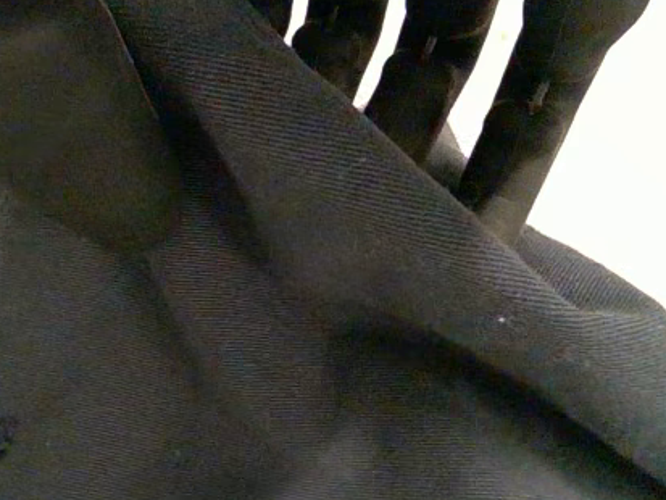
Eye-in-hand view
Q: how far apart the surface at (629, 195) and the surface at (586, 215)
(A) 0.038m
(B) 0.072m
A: A
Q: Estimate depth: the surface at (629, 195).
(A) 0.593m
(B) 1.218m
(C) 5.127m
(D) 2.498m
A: A
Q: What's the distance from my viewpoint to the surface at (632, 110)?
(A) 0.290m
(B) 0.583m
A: B
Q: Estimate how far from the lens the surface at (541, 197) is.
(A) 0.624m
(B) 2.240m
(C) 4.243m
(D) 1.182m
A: A
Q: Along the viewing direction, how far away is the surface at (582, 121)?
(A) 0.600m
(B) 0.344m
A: A
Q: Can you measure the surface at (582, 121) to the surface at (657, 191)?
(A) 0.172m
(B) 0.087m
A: B
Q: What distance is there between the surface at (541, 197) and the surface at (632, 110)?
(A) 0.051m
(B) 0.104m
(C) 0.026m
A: B
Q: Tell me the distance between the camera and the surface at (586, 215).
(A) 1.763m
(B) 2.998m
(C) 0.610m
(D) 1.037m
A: C
